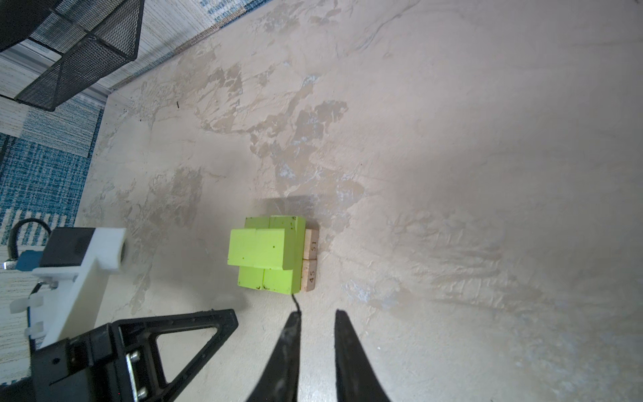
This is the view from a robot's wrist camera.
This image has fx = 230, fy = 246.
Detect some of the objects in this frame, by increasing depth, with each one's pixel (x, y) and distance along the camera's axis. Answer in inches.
green block: [271, 246]; 7.1 in
green block: [286, 281]; 7.3 in
green block: [241, 251]; 7.6 in
wooden number block: [309, 267]; 7.8 in
wooden number block: [311, 237]; 7.9 in
green block: [248, 277]; 8.0 in
blue woven rug: [204, 18]; 15.4 in

